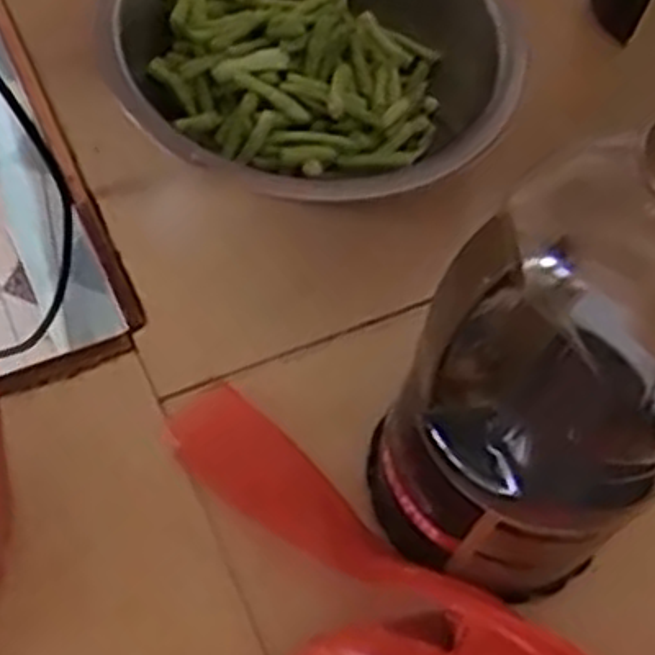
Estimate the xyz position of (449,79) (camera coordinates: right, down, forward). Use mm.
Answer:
(70, -144, 606)

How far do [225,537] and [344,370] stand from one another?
0.10 meters

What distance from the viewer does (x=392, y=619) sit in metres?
0.42

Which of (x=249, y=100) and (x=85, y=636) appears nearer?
(x=85, y=636)

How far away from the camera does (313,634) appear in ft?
1.39

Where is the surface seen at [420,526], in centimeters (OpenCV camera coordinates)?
(3.5, 7.7, 42.2)

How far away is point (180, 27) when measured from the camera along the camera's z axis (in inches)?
21.11

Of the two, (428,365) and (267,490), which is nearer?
(428,365)

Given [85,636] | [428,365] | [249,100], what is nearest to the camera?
[428,365]

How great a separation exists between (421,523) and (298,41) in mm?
246

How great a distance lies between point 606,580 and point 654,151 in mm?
242

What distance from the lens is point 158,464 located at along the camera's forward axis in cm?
46.2

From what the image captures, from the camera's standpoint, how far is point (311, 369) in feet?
1.63

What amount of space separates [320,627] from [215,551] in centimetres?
5.5

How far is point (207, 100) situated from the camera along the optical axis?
0.54 metres

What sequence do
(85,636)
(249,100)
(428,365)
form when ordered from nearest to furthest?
(428,365), (85,636), (249,100)

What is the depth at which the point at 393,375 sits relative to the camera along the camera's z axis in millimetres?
489

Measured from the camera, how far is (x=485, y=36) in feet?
1.87

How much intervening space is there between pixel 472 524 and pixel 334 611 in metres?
0.07

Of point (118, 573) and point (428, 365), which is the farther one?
point (118, 573)

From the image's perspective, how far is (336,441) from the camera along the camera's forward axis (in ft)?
1.59

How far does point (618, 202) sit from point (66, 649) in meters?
0.27

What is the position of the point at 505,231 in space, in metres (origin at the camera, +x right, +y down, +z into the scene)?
(0.051, -0.028, 0.310)
